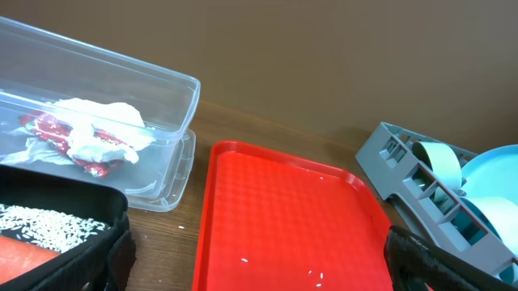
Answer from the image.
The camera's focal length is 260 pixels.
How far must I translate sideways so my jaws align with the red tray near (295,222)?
Probably 50 mm right.

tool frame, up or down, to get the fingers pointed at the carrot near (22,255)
In the tool frame, pointing straight at the carrot near (22,255) requires the gripper to move down.

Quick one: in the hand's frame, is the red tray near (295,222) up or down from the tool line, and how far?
The up/down move of the end effector in its own frame that lines it up with the red tray near (295,222) is 181 mm down.

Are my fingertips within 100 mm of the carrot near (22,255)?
no

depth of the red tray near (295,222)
The red tray near (295,222) sits about 361 mm away.

